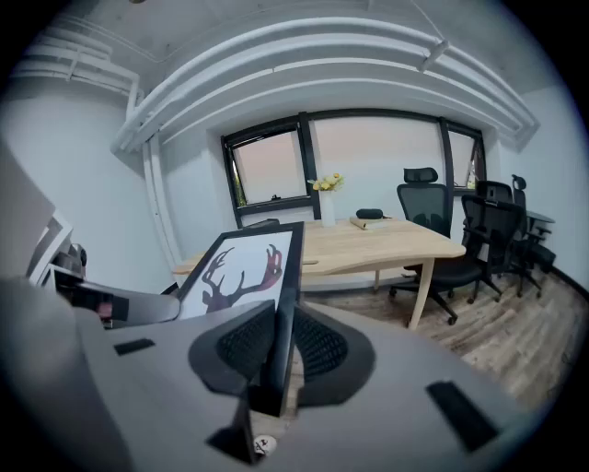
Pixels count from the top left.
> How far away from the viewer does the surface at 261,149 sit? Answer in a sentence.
The camera is separated from the surface at 261,149 by 1.396 m.
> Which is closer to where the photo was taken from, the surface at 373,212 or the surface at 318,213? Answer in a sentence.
Of the surface at 373,212 and the surface at 318,213, the one in front from the camera's view is the surface at 373,212.
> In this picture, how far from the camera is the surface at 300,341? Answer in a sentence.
From where the picture was taken, the surface at 300,341 is about 0.093 m away.
